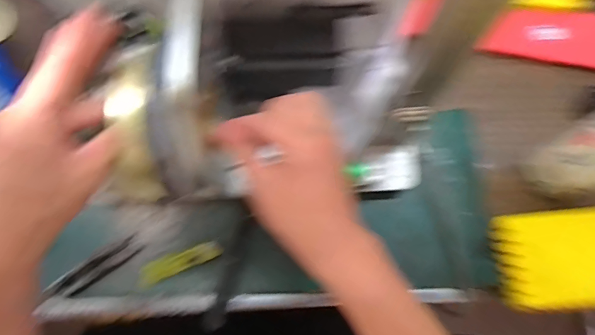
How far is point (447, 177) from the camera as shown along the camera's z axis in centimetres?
43.7

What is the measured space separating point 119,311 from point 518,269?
0.395 m

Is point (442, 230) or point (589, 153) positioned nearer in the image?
point (589, 153)

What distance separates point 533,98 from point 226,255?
406mm

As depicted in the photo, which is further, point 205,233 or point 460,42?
point 205,233

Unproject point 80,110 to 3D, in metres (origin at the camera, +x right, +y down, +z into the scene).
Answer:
(-0.149, -0.039, 0.265)

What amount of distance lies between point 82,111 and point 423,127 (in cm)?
30.0

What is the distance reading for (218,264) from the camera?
414 mm

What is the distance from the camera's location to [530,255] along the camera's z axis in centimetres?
34.6

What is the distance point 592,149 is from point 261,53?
0.314 meters

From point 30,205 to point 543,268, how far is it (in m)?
0.409

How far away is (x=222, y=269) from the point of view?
411 mm

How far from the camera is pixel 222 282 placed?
0.409 metres

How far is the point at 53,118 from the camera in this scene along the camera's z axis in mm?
243

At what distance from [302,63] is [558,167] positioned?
27.5 cm

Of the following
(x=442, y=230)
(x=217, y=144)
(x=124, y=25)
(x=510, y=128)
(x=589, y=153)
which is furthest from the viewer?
(x=510, y=128)

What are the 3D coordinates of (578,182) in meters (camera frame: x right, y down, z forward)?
(0.275, 0.014, 0.377)

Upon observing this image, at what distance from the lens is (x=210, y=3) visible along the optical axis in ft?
1.054

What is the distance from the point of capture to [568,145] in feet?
1.203

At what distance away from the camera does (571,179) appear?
0.379 meters

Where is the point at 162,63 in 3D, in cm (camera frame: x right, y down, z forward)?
(-8.7, -6.7, 24.9)

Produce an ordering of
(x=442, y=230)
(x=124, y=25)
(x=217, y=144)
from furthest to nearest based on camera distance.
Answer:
(x=442, y=230) → (x=217, y=144) → (x=124, y=25)

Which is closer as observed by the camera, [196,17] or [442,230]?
[196,17]
